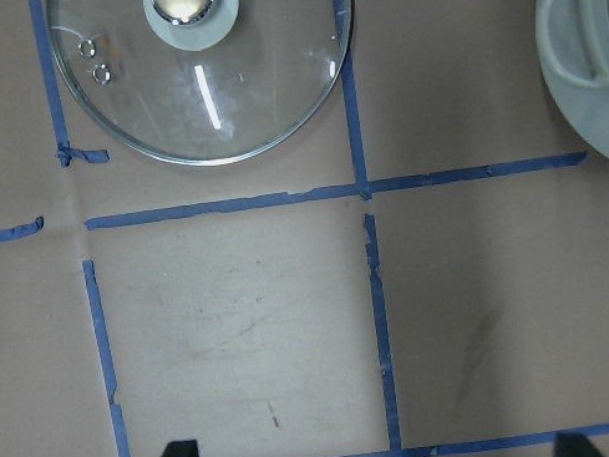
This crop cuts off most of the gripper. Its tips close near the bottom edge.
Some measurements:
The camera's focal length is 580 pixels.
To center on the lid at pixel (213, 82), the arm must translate left.
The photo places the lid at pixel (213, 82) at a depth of 46.4 centimeters.
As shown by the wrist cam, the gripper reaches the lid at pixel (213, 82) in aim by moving up.
